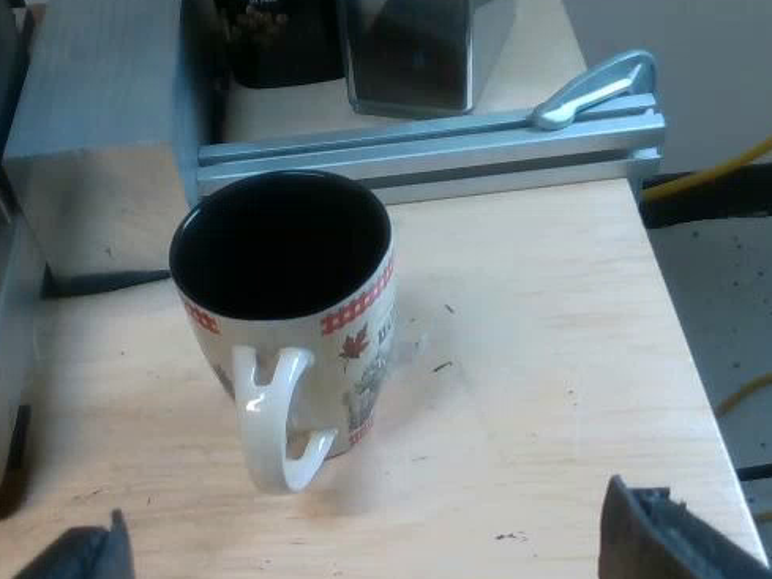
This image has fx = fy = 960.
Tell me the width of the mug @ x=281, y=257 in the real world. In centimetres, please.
About 7.6 cm.
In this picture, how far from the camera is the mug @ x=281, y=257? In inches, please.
About 16.4 in.
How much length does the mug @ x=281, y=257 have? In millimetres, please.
About 122 mm.
